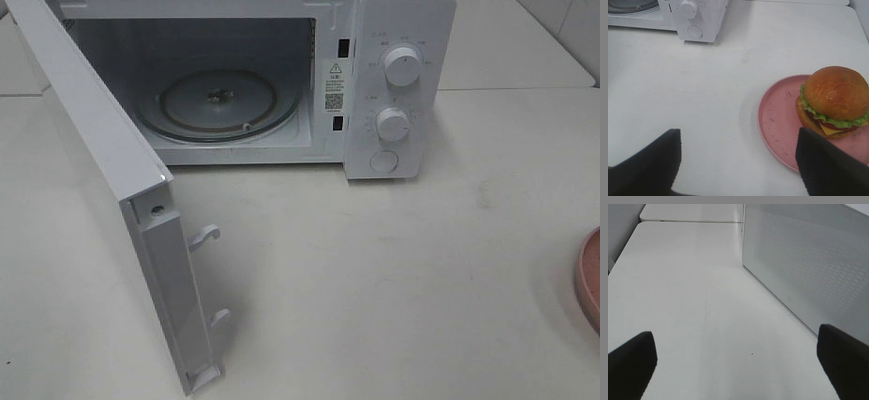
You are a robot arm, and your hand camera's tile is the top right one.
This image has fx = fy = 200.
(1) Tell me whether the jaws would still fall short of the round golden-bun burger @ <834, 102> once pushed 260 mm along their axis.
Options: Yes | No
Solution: No
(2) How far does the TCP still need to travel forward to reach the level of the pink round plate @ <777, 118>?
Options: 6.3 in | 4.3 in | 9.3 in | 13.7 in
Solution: 9.3 in
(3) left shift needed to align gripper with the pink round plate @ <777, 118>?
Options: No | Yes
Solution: No
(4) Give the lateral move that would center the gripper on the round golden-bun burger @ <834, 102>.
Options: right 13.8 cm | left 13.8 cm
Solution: right 13.8 cm
